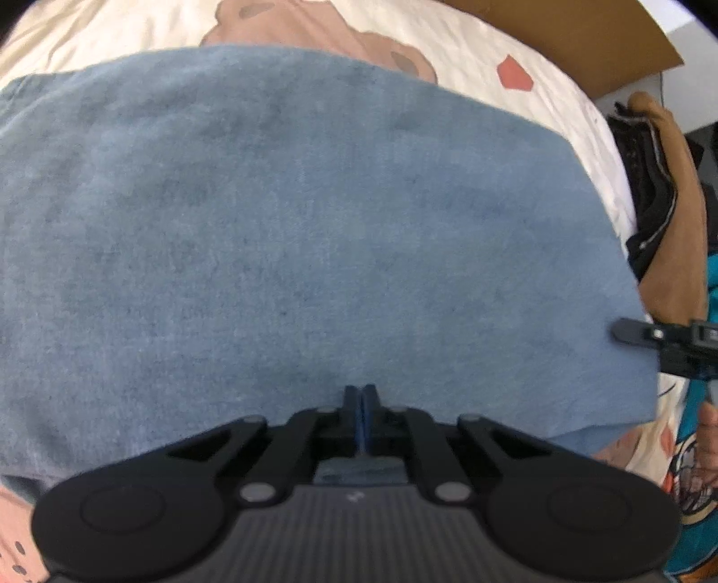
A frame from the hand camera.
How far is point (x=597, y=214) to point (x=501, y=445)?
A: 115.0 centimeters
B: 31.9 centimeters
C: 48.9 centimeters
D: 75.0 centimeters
B
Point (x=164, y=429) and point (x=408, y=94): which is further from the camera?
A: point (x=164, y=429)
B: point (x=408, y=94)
B
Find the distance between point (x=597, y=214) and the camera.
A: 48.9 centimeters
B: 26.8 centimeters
B
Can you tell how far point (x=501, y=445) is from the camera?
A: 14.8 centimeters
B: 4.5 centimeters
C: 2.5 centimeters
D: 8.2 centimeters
D
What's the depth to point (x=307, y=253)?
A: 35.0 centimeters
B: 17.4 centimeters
B
